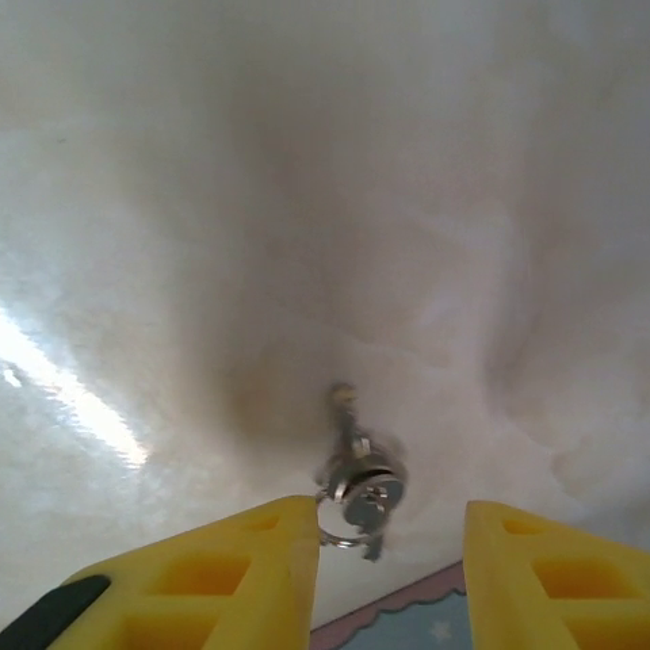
Q1. Would the gripper still be short of the tin at pixel (397, 626) after advancing 0.028 meters in the direction it points? Reply YES or NO.
A1. NO.

Q2. Would the hand remain short of the key at pixel (359, 481) following a 0.03 meters forward move along its axis? Reply YES or NO.
A2. NO.

Q3. How much up or down, in gripper terms, separates the jaws' aim from the tin at pixel (397, 626)? No need to be exact.
A3. Down: 0.05 meters.

